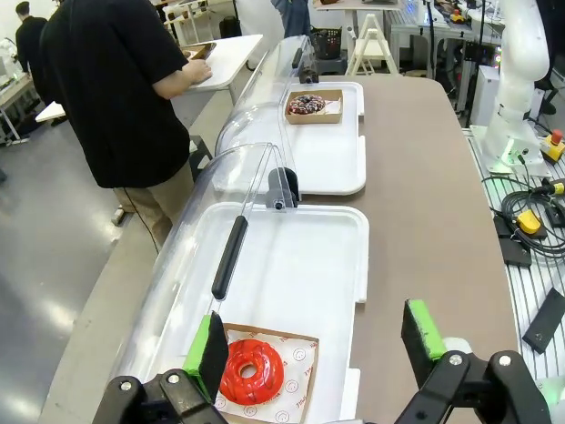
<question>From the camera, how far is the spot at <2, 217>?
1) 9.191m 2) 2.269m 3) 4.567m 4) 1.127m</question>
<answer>2)</answer>
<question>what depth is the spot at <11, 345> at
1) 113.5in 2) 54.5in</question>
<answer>2)</answer>
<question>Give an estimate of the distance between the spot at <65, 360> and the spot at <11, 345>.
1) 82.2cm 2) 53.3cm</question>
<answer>2)</answer>
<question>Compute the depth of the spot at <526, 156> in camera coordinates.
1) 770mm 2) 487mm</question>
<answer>1)</answer>
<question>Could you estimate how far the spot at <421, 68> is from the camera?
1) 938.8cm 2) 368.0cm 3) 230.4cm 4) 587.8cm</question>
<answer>3)</answer>
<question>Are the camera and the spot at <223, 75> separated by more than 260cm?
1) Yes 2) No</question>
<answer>2)</answer>
